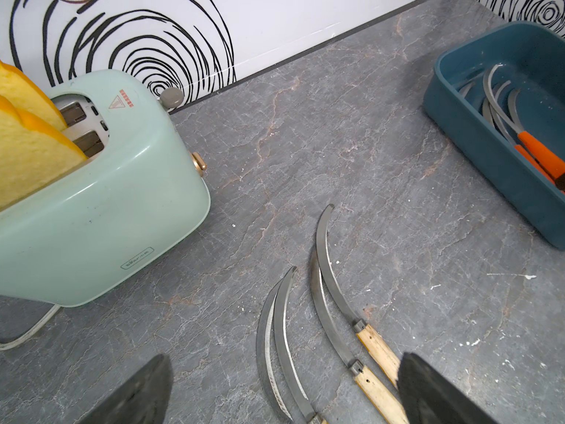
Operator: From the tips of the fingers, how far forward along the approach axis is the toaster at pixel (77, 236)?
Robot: 131 mm
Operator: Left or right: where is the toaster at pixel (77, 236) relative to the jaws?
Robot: left
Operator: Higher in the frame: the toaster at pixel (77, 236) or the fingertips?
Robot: the toaster at pixel (77, 236)
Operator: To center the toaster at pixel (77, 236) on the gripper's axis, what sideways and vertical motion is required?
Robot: 186 mm left; 23 mm down
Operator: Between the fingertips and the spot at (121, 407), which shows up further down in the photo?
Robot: the spot at (121, 407)
